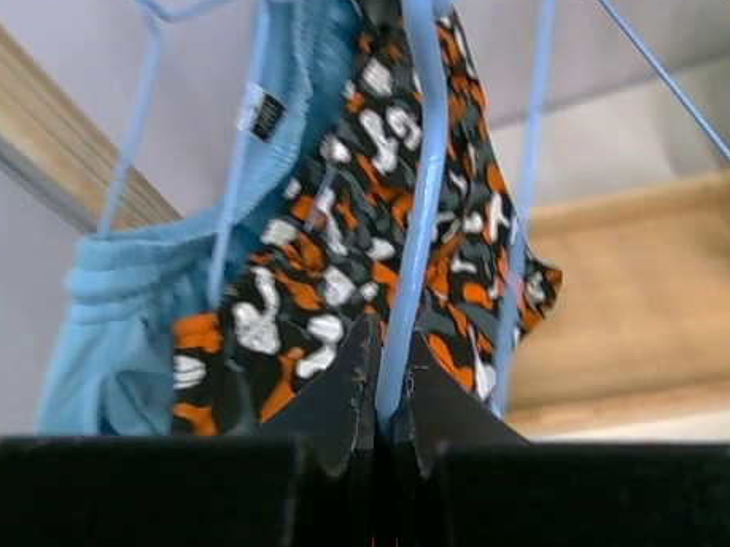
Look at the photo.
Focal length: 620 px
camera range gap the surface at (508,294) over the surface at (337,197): 0.21 m
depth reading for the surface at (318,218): 0.34 m
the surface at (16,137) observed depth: 0.35 m
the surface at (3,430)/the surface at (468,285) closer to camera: the surface at (468,285)
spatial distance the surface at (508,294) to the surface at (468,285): 0.05 m
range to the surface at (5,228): 0.69 m
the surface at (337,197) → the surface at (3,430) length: 0.47 m
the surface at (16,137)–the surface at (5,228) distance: 0.39 m
